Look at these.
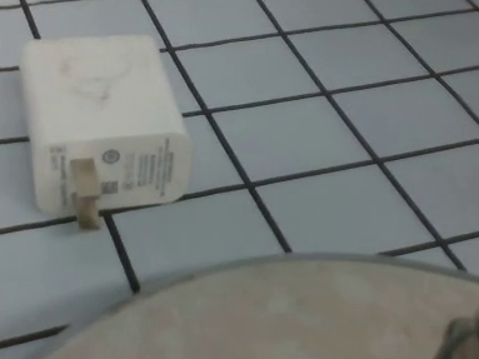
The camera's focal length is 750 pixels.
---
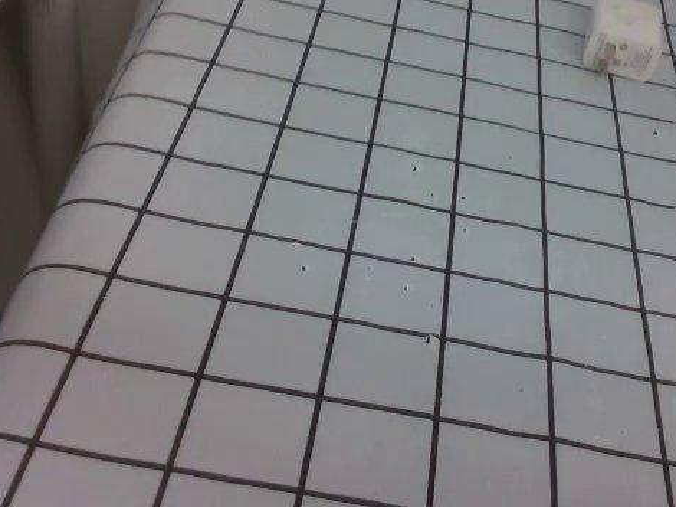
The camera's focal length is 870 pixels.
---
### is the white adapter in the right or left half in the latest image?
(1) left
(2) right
(2)

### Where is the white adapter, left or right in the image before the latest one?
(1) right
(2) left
(2)

